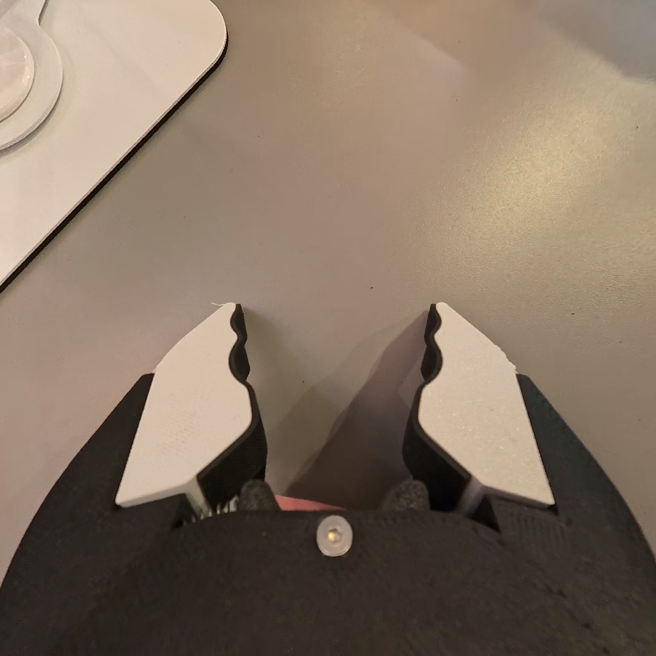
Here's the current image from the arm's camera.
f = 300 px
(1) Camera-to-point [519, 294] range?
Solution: Around 14.1 cm.
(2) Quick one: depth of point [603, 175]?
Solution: It's about 14.9 cm away.
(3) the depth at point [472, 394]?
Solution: Point [472, 394] sits about 7.8 cm away.
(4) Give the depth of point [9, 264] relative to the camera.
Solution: Its depth is about 14.6 cm.
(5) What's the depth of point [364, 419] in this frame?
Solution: Maybe 13.4 cm.
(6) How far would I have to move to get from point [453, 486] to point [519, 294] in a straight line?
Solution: Best guess: 11.3 cm.
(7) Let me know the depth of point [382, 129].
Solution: I'd estimate 15.6 cm.
